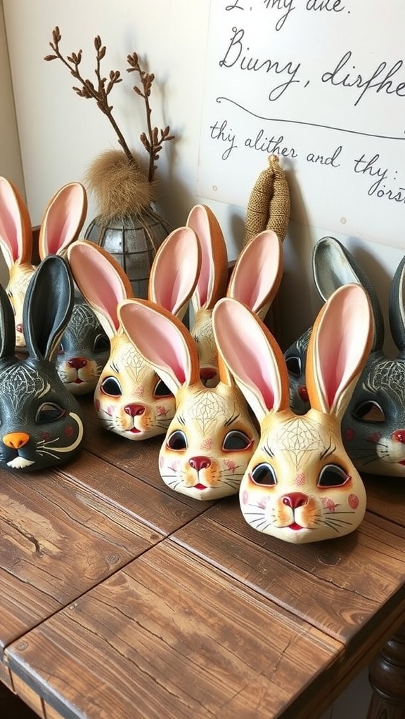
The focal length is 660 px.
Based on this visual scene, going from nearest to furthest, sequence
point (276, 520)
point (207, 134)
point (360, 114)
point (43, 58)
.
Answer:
point (276, 520)
point (360, 114)
point (207, 134)
point (43, 58)

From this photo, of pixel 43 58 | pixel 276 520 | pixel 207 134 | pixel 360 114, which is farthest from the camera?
pixel 43 58

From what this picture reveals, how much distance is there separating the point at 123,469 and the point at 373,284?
0.37 metres

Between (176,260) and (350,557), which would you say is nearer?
(350,557)

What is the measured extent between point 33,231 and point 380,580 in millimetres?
698

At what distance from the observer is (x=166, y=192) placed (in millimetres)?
967

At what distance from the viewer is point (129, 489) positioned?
68 cm

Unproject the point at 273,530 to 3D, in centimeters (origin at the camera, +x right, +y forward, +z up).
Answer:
(6, 58, -15)

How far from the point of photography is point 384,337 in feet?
2.63

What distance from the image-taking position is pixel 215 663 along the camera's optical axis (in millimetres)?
491

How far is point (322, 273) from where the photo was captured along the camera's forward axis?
0.75 meters

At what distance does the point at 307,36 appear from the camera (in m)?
0.74

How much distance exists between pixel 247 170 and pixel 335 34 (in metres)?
0.19

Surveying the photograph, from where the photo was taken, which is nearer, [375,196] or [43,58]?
[375,196]

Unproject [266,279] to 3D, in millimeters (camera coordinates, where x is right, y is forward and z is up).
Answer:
(70, 722, 88)

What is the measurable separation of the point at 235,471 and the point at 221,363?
11 cm

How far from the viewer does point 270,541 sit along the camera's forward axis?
0.61 metres

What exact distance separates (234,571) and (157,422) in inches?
7.7

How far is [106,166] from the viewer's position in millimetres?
895

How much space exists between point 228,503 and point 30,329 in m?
0.27

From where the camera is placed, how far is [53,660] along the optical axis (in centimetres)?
50

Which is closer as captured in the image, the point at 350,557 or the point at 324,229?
the point at 350,557

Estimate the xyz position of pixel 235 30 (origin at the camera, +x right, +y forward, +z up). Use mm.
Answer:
(40, 797, 400)
